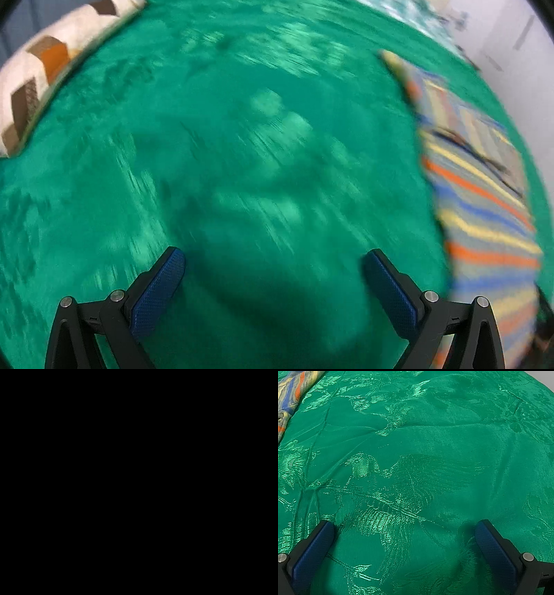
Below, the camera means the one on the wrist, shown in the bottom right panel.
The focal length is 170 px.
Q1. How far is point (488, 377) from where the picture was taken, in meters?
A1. It's about 0.202 meters away.

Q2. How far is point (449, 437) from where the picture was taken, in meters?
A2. It's about 0.138 meters away.

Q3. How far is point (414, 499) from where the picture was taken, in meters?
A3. It's about 0.109 meters away.

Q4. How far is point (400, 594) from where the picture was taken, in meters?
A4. It's about 0.079 meters away.

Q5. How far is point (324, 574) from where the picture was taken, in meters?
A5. It's about 0.081 meters away.

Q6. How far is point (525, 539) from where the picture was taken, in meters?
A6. It's about 0.093 meters away.

